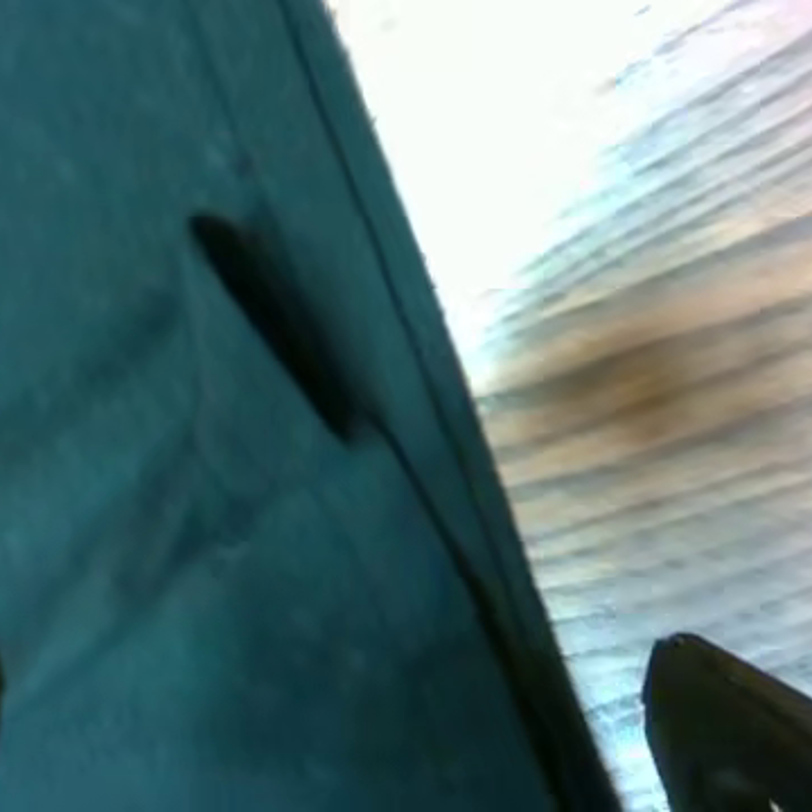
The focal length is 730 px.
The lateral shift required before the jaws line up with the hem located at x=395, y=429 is 14 mm to the right.
